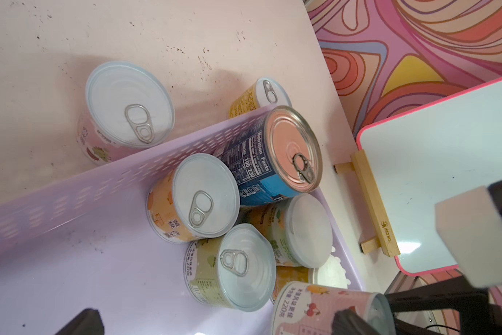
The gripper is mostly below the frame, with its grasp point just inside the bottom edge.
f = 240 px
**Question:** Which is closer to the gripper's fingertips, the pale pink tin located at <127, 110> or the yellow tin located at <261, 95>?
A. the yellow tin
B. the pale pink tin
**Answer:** B.

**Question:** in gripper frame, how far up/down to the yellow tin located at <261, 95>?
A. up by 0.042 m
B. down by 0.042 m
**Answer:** A.

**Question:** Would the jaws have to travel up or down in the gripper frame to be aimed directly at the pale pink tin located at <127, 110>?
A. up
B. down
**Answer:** A.

